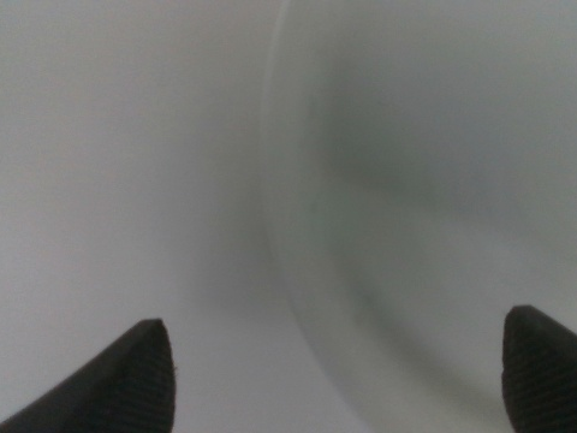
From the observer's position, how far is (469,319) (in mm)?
145

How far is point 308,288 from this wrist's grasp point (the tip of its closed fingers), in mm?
29

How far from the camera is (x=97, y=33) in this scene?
0.471 ft

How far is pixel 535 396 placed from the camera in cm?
10.0

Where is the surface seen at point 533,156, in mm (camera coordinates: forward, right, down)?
(145, 67, -16)

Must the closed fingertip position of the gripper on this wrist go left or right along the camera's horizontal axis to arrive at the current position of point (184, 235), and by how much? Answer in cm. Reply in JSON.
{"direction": "left", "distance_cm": 4.0}

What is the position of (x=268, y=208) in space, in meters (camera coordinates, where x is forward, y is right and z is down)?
(0.144, -0.005, -0.002)

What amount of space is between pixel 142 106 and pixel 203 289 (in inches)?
1.95

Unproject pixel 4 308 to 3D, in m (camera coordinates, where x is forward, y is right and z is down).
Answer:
(0.143, -0.071, 0.023)

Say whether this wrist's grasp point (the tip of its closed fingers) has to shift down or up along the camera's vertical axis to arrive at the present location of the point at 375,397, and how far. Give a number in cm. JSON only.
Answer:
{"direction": "down", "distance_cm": 1.9}

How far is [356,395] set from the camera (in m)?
0.144

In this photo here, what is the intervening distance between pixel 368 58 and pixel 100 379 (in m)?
0.101

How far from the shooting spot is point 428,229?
0.145 m

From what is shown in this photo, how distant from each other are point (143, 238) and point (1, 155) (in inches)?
1.59

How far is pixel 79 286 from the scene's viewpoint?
143 mm

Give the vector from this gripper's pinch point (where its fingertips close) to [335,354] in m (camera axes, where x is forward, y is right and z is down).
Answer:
(0.026, 0.000, 0.008)

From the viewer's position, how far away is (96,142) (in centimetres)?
14.3

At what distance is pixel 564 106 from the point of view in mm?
145

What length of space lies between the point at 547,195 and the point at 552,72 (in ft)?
0.111

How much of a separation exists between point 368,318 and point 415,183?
3.8cm

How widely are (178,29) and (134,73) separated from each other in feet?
0.053

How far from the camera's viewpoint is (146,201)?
14.3cm
